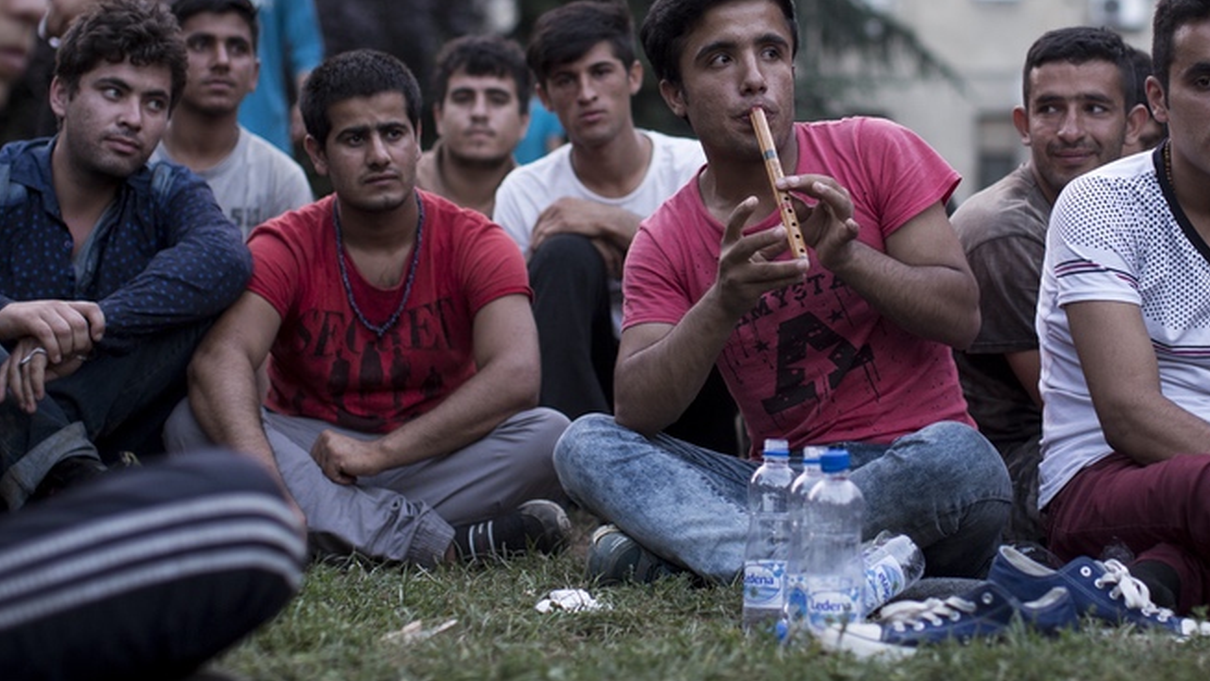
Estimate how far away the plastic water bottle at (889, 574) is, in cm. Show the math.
Edges: (881, 533), (880, 607)
True size ≈ 17.8 cm
Size in the image = √((881 - 880)² + (607 - 533)²) = 74 px
Focal length ≈ 1780 px
Distance = focal length · true size / size in the image = 1780 · 17.8 / 74 = 428.2 cm
